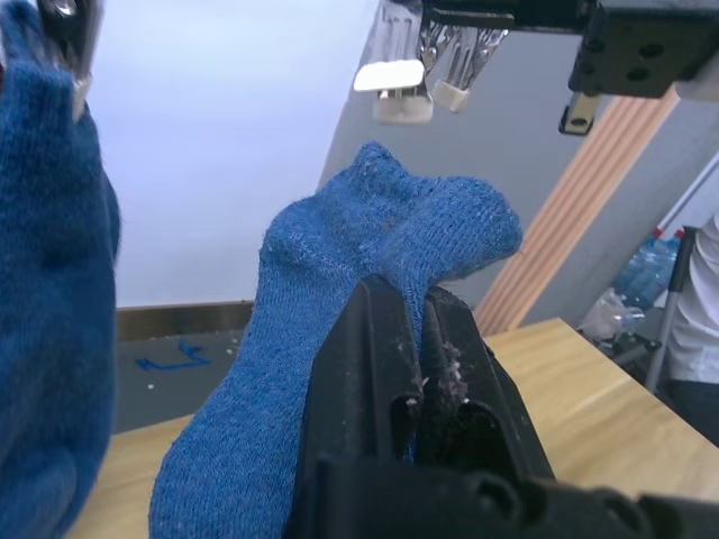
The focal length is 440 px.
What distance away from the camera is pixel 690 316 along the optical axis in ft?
3.182

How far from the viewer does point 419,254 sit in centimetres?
9.7

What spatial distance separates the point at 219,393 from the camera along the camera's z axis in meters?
0.099

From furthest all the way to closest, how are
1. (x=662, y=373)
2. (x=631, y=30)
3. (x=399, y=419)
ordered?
(x=662, y=373) → (x=631, y=30) → (x=399, y=419)

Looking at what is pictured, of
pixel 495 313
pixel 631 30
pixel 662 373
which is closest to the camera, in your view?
pixel 631 30

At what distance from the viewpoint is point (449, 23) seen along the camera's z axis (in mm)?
149

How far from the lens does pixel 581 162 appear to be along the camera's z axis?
418 millimetres

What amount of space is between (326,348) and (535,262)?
17.06 inches

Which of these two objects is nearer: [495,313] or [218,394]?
[218,394]

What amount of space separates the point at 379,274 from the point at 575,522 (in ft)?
0.213

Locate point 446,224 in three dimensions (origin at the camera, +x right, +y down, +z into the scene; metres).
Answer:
(0.020, -0.010, 0.102)

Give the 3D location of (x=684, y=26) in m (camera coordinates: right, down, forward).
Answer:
(0.095, -0.071, 0.127)

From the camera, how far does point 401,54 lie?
0.146m

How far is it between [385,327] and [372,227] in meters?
0.051

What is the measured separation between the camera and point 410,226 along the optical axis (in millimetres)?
107

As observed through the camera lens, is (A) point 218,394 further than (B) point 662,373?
No

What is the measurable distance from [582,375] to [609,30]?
1.382 ft

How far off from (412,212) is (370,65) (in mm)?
65

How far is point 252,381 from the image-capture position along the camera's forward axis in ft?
0.329

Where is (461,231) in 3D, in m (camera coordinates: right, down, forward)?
(0.023, -0.009, 0.100)

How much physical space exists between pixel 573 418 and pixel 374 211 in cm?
37.8

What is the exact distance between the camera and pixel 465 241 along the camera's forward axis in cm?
10.0
